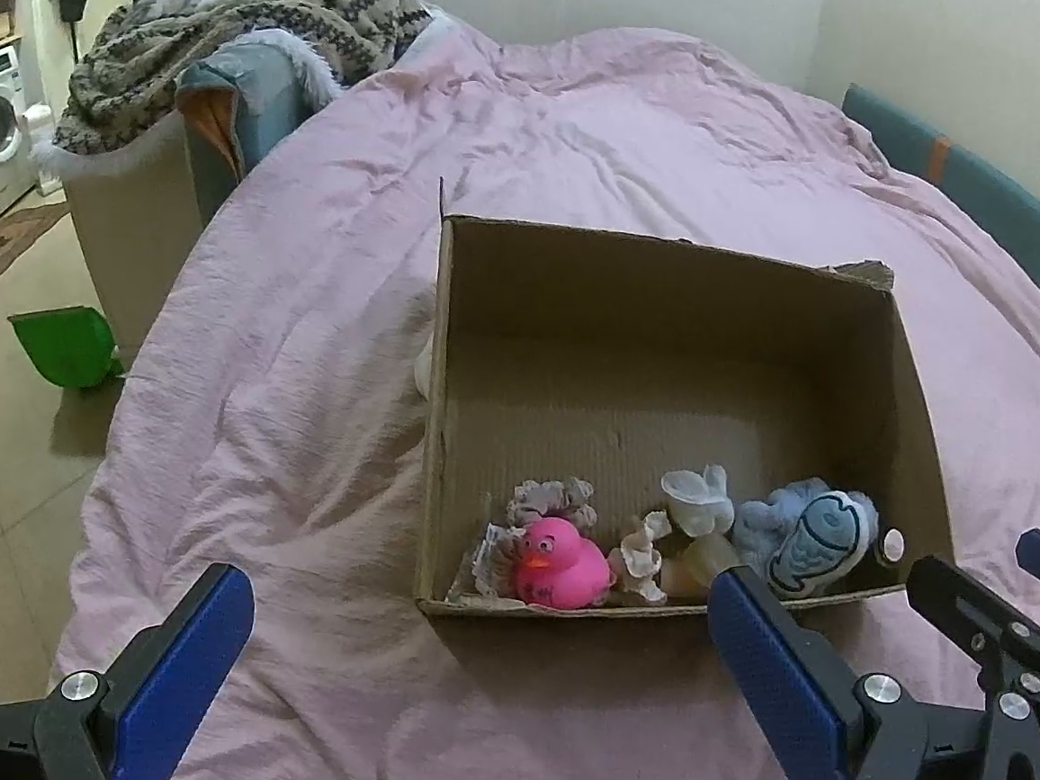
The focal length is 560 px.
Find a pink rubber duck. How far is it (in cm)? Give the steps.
Position in the image: (565, 572)
Edge pixels: (554, 607), (576, 529)
Apparent size = sqrt((576 - 554)^2 + (607 - 529)^2) = 81 px
Physical size: about 3.8 cm
Depth = focal length * physical size / apparent size = 560 * 3.8 / 81 = 26.3 cm
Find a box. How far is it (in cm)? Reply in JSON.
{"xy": [614, 361], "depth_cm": 35.9}
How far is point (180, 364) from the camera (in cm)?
35.9
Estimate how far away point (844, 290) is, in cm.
28.4
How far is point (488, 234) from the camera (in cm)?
27.2
